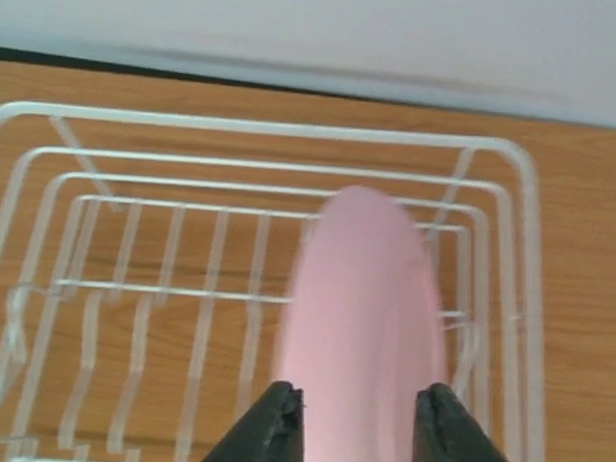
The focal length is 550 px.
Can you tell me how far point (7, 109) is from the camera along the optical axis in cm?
45.0

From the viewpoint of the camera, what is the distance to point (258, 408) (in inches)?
3.09

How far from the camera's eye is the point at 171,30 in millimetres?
430

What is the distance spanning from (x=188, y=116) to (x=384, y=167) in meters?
0.161

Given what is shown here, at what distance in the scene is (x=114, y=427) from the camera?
366 millimetres

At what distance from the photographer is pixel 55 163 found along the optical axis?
437 millimetres

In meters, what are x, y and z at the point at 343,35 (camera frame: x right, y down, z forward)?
(0.027, -0.143, 0.398)

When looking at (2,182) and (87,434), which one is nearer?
(87,434)

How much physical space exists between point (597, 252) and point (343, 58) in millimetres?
243

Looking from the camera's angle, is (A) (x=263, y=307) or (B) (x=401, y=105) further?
(B) (x=401, y=105)

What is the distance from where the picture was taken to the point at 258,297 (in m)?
0.391

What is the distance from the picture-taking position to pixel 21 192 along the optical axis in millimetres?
429

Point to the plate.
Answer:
[364,290]

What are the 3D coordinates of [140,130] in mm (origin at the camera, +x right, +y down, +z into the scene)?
(-131, -79, 444)

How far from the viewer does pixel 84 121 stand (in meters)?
0.449

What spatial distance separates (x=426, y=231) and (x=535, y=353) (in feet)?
0.375

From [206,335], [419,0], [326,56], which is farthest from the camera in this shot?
[326,56]

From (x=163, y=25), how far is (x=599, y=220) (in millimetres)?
369
